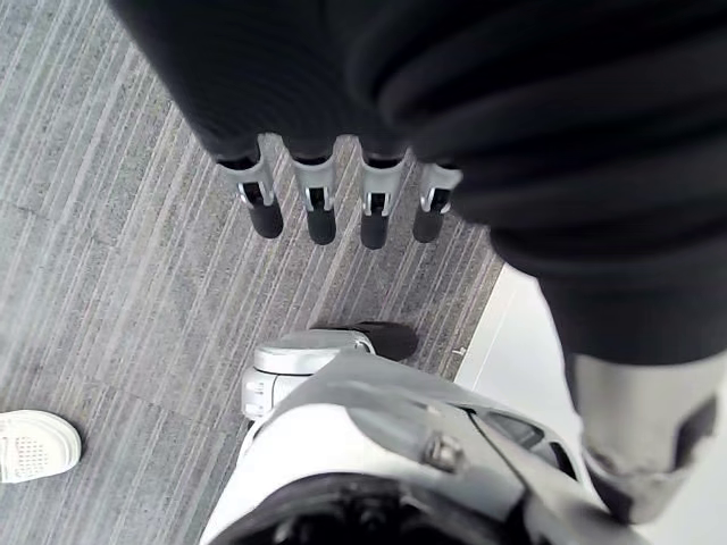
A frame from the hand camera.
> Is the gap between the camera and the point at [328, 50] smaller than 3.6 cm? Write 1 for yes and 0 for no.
0
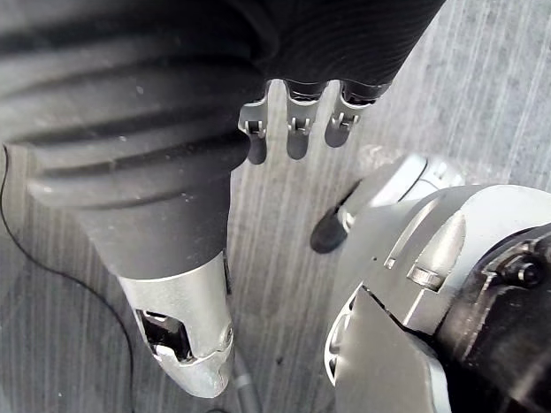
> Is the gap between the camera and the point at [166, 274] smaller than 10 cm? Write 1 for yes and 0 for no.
1
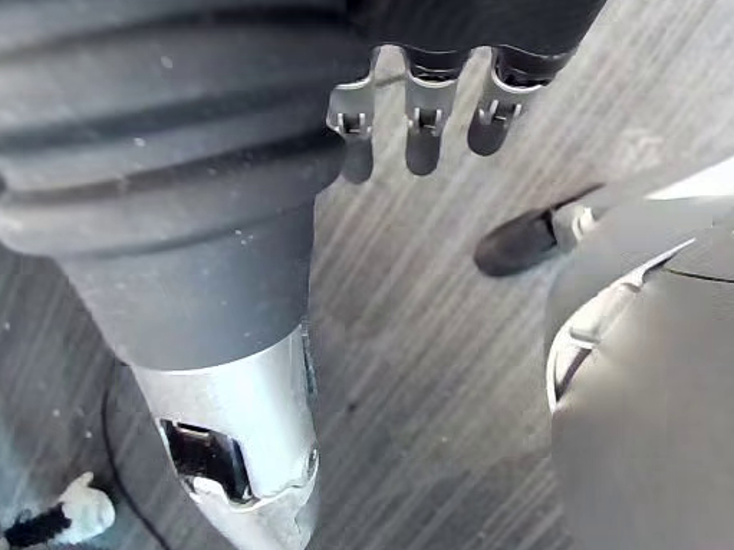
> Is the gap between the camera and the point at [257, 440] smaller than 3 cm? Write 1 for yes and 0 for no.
0
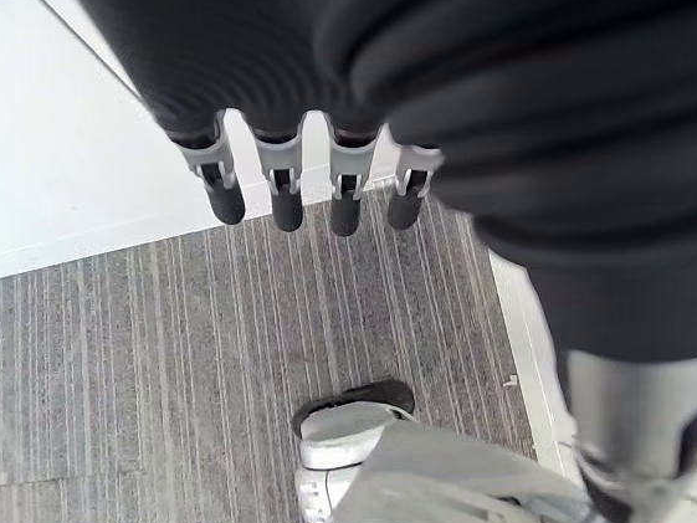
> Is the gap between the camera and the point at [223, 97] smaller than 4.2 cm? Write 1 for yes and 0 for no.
0
